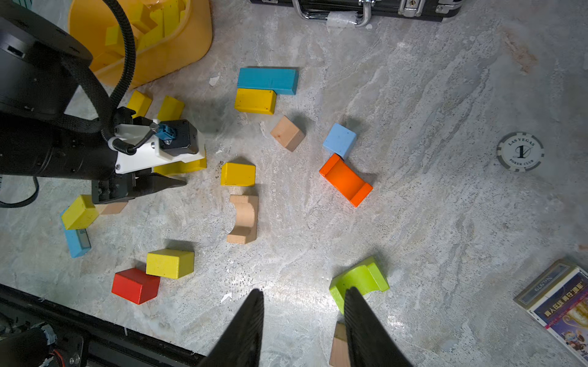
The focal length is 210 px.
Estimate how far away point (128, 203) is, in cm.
35.5
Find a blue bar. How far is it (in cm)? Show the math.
Position in the image: (267, 79)
Edges: (238, 78), (297, 82)
Size in pixels = sqrt((297 - 238)**2 + (82 - 78)**2) = 59 px
Physical size ~ 9.1 cm
Distance = focal length * physical size / size in pixels = 210 * 9.1 / 59 = 32.4 cm
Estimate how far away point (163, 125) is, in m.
0.224
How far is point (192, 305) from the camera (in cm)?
31.1
